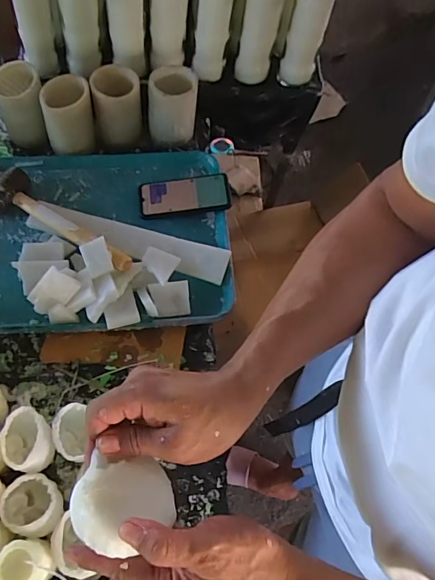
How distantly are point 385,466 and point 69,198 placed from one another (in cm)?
68.5

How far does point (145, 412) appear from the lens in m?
0.31

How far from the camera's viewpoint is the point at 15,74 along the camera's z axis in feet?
2.57

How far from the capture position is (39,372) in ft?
2.12

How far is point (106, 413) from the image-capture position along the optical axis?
1.011 ft

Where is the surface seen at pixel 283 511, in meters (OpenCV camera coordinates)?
(0.191, 0.657, 1.254)

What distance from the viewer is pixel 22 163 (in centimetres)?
80.8

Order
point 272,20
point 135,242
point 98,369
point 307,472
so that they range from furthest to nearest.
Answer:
1. point 272,20
2. point 135,242
3. point 98,369
4. point 307,472

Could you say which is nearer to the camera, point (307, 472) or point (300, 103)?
point (307, 472)

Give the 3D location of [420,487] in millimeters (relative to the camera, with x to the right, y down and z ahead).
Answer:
(124, 125, 280)

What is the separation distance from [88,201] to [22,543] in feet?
1.86

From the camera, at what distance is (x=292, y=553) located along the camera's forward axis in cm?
30.3

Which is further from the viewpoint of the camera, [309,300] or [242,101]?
[242,101]

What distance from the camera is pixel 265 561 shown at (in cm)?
28.9

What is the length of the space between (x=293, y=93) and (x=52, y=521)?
33.84 inches

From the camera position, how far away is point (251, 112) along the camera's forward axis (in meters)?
0.94

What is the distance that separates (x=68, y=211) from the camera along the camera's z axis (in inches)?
29.66

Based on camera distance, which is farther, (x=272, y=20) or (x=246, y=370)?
(x=272, y=20)

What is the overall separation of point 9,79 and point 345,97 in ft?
5.51

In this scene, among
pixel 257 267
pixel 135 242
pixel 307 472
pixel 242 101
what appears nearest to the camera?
pixel 307 472

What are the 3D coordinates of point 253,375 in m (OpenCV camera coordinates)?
(0.027, 0.069, 0.345)

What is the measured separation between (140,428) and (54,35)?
2.691 feet

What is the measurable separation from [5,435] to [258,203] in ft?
3.13
